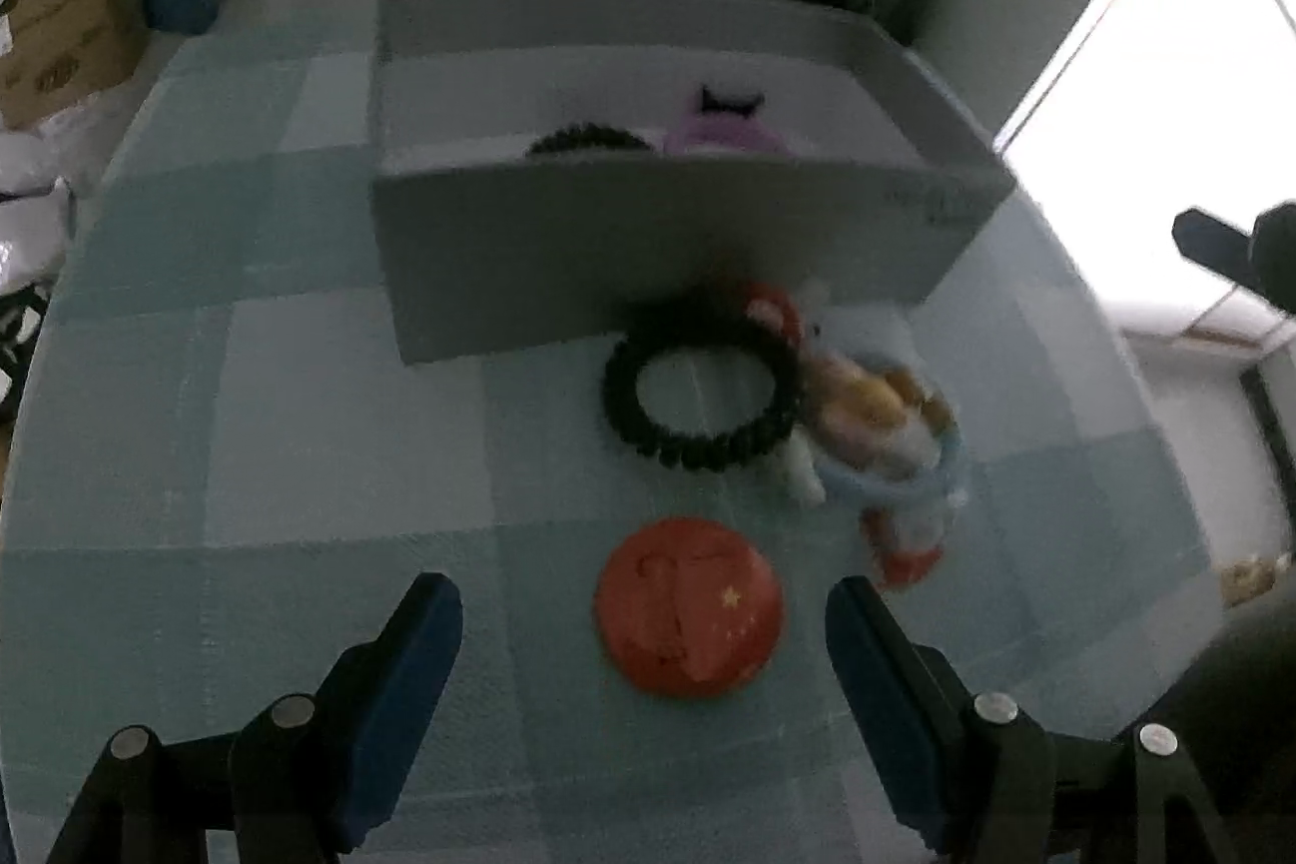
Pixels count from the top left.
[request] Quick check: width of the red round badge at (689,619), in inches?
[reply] 1.7 inches, roughly.
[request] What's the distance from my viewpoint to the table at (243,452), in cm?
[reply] Approximately 13.2 centimetres.
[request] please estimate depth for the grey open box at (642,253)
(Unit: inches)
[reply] 5.7 inches, roughly.
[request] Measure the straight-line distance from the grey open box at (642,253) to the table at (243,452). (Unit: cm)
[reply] It's about 11.2 centimetres.
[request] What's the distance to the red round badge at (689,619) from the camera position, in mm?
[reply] About 131 millimetres.
